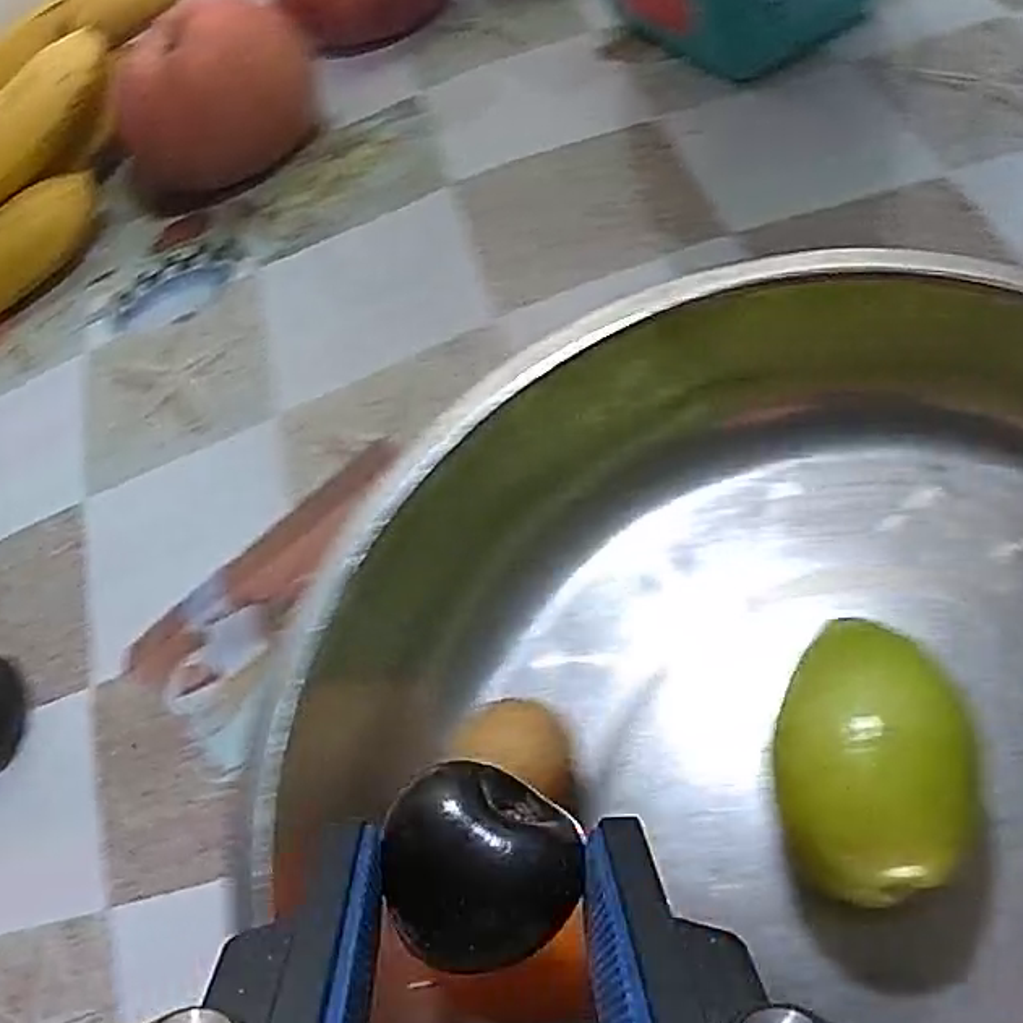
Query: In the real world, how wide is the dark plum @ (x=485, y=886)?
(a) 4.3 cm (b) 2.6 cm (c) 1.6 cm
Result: b
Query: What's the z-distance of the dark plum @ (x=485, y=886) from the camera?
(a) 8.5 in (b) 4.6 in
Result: b
